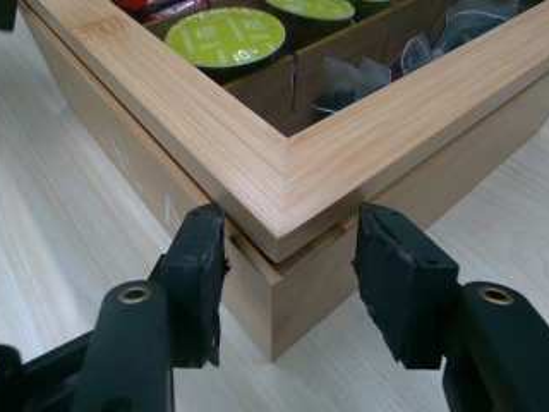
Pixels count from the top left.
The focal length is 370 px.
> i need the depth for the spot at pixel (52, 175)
221 mm.
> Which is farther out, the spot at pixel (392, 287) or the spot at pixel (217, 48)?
The spot at pixel (217, 48) is the farther one.
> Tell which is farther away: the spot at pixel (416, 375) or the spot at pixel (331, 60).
The spot at pixel (331, 60) is the more distant one.
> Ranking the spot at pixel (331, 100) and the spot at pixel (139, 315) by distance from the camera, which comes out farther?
I'd go with the spot at pixel (331, 100).
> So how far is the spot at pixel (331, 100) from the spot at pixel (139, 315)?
I get 162 mm.
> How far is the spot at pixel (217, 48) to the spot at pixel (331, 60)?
My estimate is 58 mm.
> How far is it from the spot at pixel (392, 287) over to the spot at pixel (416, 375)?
I'd say 101 mm.
